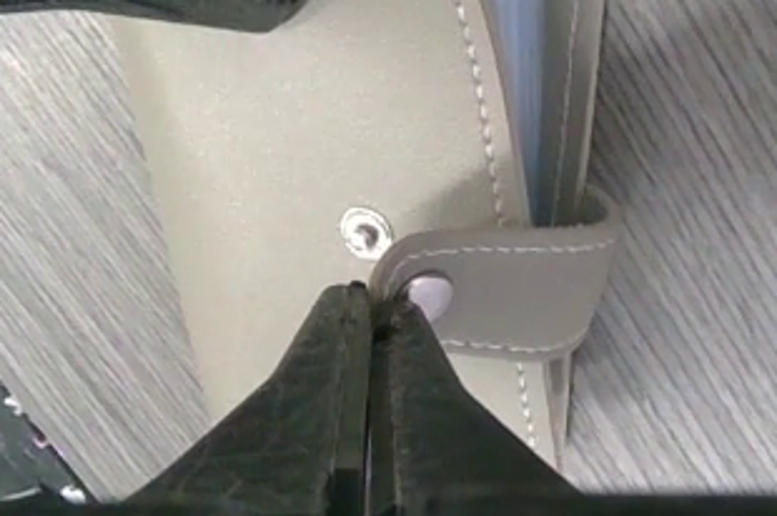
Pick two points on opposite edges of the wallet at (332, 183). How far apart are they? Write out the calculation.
Real span: about 7.1 cm
Endpoints: (157, 192), (585, 171)
Apparent span = sqrt((585 - 157)^2 + (192 - 171)^2) = 429 px
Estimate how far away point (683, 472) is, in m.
0.198
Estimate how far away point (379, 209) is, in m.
0.160
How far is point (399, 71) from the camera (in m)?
0.146
